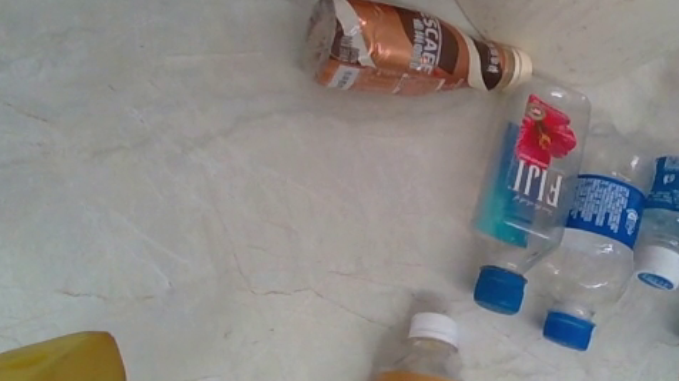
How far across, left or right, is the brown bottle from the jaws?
0.2 in right
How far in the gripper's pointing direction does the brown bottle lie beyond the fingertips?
10.9 in
